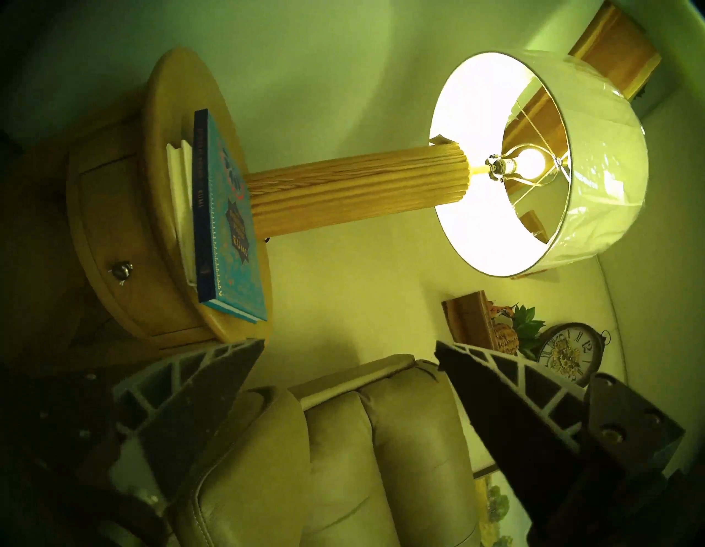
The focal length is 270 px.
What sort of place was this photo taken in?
A living room
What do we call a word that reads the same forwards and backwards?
It is called a palindrome.
From the viewpoint of this shot, is the blue book at (228, 229) under 12 cm away? True or false?
False
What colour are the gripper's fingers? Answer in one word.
Black
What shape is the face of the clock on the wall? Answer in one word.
Round
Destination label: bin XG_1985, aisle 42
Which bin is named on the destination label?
Bin XG_1985
